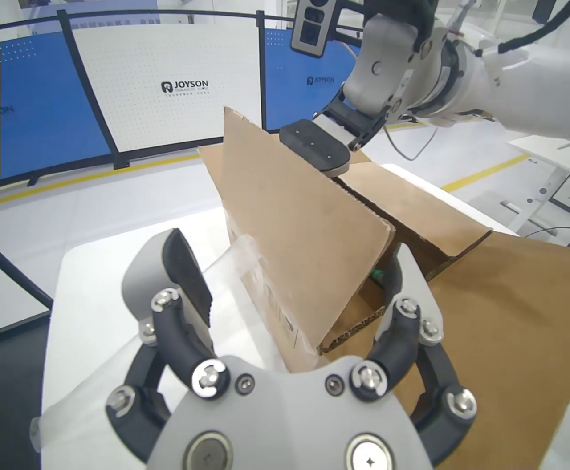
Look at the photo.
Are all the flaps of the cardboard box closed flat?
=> No, they're open.
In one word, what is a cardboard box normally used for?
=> Packaging
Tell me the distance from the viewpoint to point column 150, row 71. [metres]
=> around 1.66 m
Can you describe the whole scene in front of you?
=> An open brown cardboard box sits on a white table, with my two-fingered gripper in front of it and another robot arm reaching over its flaps. A strip of translucent material hangs off the side of the box and lies across the table. Behind it are blue and white partition panels and a pale floor with yellow lines.
